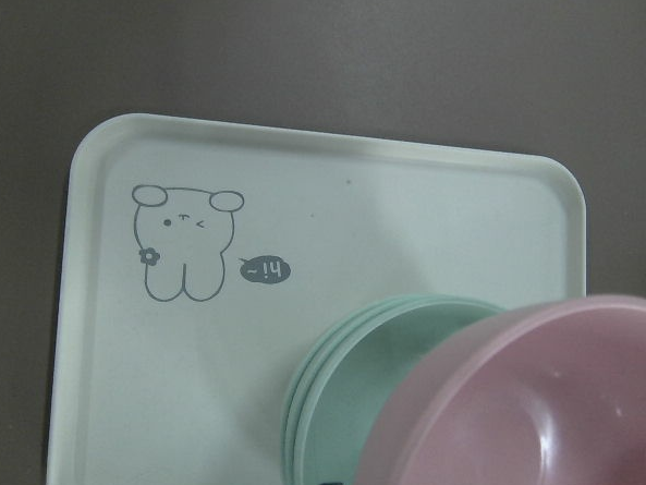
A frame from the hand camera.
### Estimate the real-world distance between the spot at (135, 129) and the spot at (51, 372). Report lengths in mm.
about 133 mm

### Along the viewing direction, how far away is the spot at (101, 285)? Report lengths in mm.
about 264 mm

### Depth of the spot at (266, 396) from the viewer? Report lengths in mm.
about 281 mm

### In terms of depth, which comes first from the camera: the spot at (155, 443) or the spot at (600, 160)?
the spot at (155, 443)

### Find the distance between the spot at (135, 129) and the camera. Report lengths in mm.
about 269 mm

### Could you tell me how far apart the spot at (101, 285) and the spot at (66, 443) really are? Report lengths in mm.
about 80 mm

### At what distance from the camera does the spot at (66, 443) appear? Report lengths in mm.
about 252 mm

